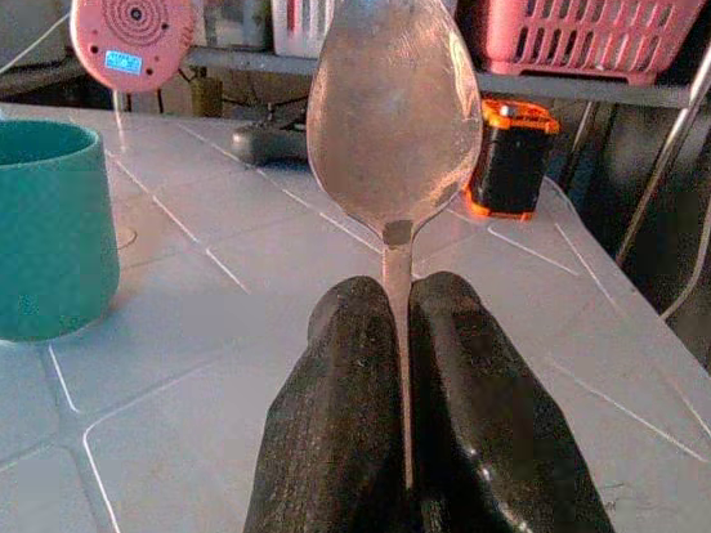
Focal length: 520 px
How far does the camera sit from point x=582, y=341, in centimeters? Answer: Roughly 30.1 cm from the viewpoint.
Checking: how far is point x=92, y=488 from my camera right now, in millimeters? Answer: 183 mm from the camera.
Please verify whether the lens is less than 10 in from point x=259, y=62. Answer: No
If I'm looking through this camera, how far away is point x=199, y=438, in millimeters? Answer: Roughly 208 mm.
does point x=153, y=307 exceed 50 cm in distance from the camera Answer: No
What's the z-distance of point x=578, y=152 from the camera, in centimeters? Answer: Depth: 93.9 cm.
